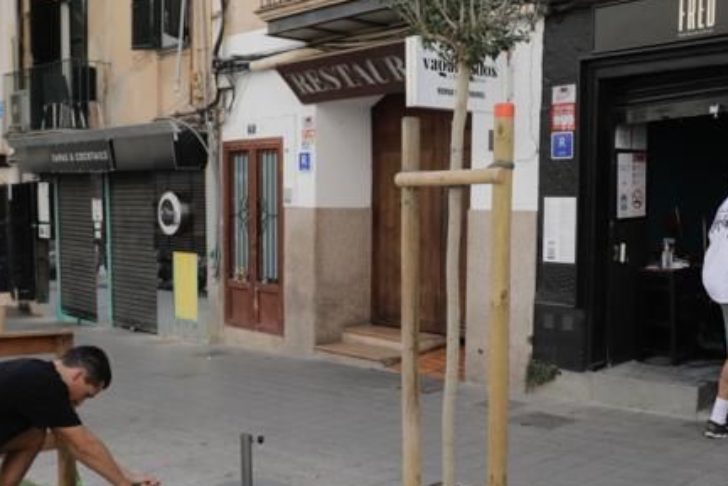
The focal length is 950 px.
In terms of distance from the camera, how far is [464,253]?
32.7ft

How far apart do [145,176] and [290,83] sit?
13.0ft

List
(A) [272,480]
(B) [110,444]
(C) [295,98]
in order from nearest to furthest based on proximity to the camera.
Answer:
(A) [272,480] < (B) [110,444] < (C) [295,98]

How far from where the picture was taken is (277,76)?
1169 cm

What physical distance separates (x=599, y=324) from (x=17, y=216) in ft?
42.4

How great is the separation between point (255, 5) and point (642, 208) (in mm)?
5725

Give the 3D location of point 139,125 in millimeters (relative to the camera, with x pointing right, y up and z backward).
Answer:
(-3168, 1642, -13562)

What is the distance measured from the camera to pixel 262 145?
11978 mm

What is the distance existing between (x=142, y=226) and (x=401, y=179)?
10450 mm

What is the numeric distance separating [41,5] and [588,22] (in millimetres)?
12043

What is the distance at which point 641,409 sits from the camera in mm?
7809

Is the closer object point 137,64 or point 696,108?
point 696,108

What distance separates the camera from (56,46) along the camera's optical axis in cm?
1691

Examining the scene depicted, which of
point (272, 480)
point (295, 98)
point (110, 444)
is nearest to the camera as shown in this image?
point (272, 480)

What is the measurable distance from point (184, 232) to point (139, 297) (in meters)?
1.79

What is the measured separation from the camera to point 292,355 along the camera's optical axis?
11.5m

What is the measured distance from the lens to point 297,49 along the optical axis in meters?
11.3

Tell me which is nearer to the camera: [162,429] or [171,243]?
[162,429]

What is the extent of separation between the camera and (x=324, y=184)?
11.3 m

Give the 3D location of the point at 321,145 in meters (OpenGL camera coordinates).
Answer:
(-0.50, 1.13, -11.22)

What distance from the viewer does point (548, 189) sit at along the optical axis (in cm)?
848

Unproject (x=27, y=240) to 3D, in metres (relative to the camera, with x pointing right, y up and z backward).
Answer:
(-6.27, 0.03, -17.91)
